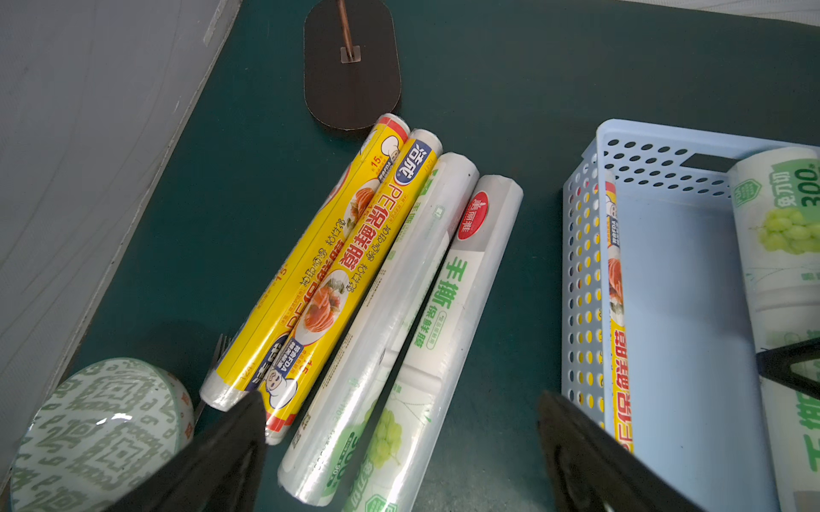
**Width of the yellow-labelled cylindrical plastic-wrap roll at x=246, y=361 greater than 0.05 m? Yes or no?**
No

